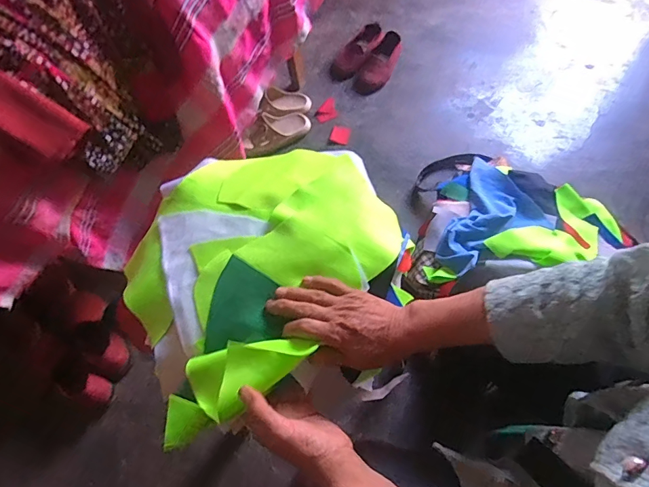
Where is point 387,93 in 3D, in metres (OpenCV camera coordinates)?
(0.200, -0.471, 1.339)

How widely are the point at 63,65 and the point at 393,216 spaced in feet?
1.638

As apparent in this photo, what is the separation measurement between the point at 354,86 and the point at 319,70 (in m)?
0.172

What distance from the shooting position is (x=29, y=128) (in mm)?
546

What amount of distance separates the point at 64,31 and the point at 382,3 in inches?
50.45

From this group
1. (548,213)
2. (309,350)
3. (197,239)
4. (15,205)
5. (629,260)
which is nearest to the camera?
(629,260)

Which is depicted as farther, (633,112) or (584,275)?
(633,112)

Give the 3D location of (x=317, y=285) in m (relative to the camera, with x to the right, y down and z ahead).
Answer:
(-0.008, 0.049, 0.479)

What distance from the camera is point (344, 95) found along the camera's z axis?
1.303 metres

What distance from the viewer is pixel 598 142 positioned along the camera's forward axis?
3.861ft

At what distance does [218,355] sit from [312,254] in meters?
0.154

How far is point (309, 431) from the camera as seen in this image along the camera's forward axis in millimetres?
387

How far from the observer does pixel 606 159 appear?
113.4 cm

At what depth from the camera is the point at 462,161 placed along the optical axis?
1141mm

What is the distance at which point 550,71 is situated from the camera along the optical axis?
4.393 feet

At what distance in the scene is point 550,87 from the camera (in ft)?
4.295

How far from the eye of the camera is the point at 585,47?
4.547ft

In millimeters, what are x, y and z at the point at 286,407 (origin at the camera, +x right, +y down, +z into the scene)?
(-40, 176, 443)

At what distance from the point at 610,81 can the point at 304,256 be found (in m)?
1.339

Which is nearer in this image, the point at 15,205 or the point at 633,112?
the point at 15,205

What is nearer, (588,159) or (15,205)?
(15,205)

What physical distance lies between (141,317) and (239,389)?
0.552 ft

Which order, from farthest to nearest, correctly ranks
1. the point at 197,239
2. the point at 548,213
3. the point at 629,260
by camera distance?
the point at 548,213, the point at 197,239, the point at 629,260
